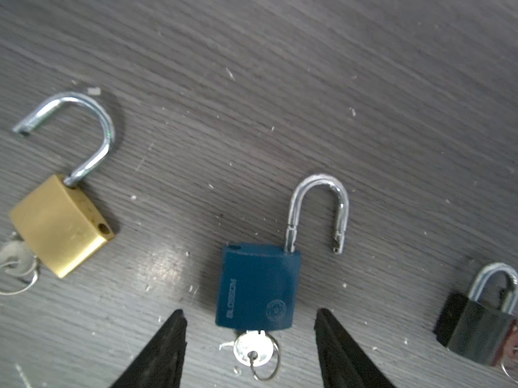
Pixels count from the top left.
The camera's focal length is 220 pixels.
As seen in the picture, which way should the gripper move horizontally to make room between itself and the brass padlock near (62, 227)?
right

Would a person carrying the blue padlock near (258, 283) over to the brass padlock near (62, 227) have to move it toward the right or the left side of the photo?
left

Down or up in the image: which way moves the gripper away from the blue padlock near (258, 283)?
down

